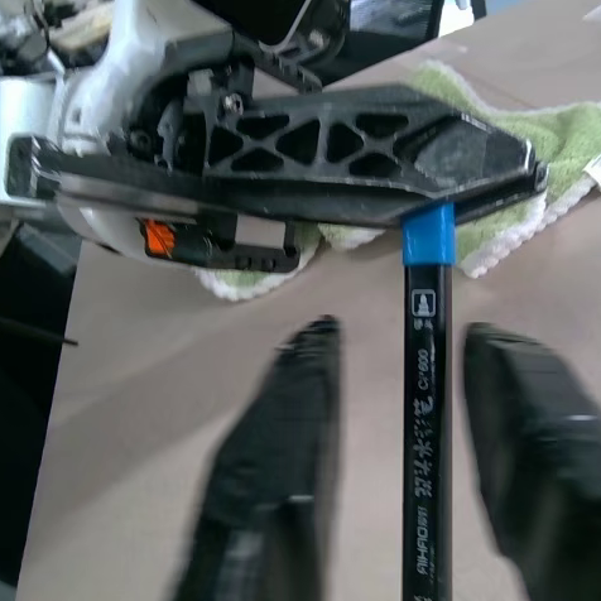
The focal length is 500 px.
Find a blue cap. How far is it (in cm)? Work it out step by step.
Pixel: (429, 234)
Opposite edges: (401, 236), (454, 233)
Size in the image = √((454 − 401)² + (236 − 233)²) = 53 px
Actual size ≈ 1.0 cm
Distance = focal length × actual size / size in the image = 500 × 1.0 / 53 = 9.4 cm
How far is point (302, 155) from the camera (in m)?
0.112
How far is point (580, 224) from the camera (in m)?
0.270
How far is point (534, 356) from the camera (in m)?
0.080
